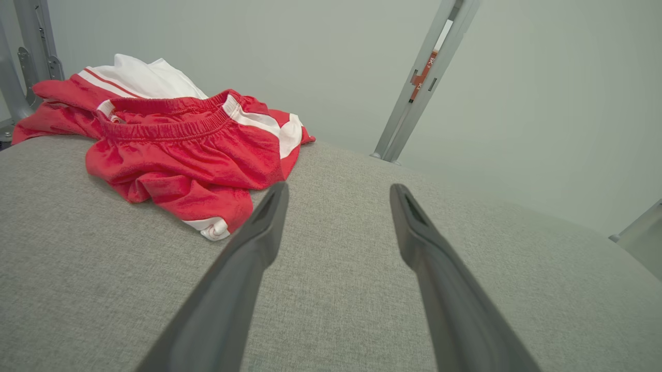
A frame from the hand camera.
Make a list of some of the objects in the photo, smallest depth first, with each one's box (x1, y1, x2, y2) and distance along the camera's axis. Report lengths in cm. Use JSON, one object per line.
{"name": "metal frame post", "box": [382, 0, 479, 162], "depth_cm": 58.6}
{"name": "metal frame post", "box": [371, 0, 456, 159], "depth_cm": 70.2}

